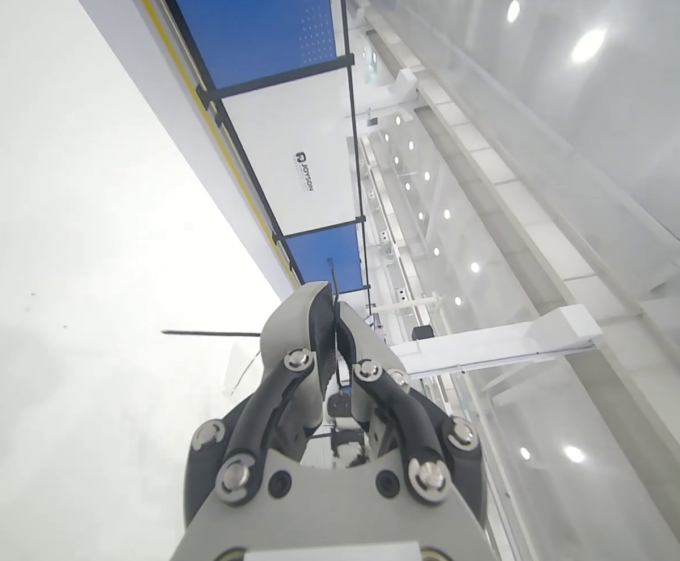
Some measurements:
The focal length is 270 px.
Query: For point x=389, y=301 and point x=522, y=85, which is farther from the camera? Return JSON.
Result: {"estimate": "point x=389, y=301"}
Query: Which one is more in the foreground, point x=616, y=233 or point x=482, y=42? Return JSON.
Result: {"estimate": "point x=616, y=233"}
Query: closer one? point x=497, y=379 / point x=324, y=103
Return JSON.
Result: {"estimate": "point x=324, y=103"}
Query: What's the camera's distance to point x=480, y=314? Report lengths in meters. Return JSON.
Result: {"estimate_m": 4.85}
